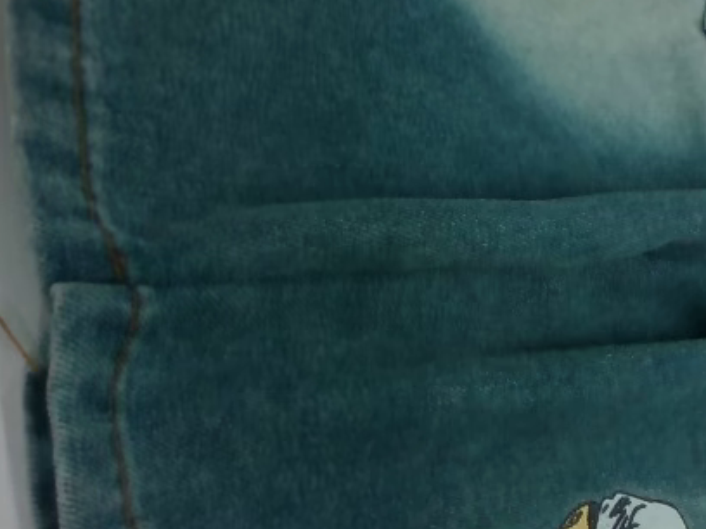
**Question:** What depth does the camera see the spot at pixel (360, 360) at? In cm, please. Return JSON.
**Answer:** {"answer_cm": 22.4}

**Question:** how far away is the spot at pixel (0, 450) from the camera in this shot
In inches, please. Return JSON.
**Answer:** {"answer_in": 7.1}

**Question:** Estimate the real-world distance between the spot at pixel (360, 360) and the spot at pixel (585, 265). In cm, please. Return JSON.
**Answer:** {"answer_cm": 7.5}

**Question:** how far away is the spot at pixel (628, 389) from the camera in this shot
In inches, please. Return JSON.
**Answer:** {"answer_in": 10.2}

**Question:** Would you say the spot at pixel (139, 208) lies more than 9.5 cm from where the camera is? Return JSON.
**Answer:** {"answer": true}

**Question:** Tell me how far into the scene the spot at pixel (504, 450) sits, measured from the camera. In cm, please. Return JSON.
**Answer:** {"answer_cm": 24.3}

